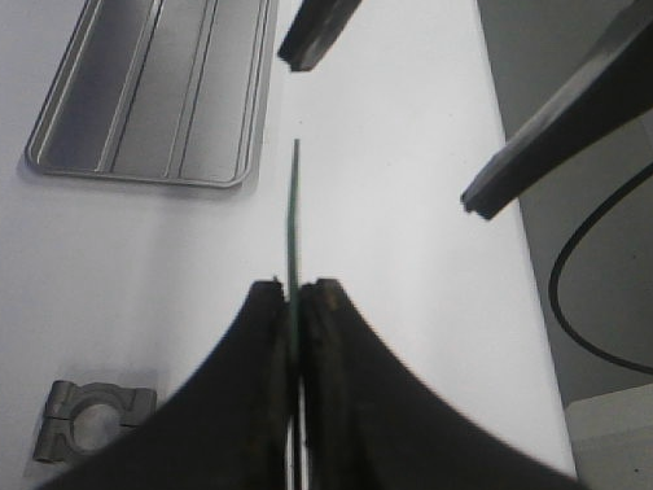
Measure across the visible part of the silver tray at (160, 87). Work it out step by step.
Actual size: about 15.0 cm
Edge pixels: (62, 61), (267, 82)
Size in the image = sqrt((267 - 62)^2 + (82 - 61)^2) = 206 px
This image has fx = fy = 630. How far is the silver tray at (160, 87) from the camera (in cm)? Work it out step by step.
Depth = focal length * actual size / size in the image = 630 * 15.0 / 206 = 45.9 cm
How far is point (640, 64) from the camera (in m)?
0.131
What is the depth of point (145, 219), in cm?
39.9
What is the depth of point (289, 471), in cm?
9.7
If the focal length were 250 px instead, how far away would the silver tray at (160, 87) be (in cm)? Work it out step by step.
Depth = focal length * actual size / size in the image = 250 * 15.0 / 206 = 18.2 cm
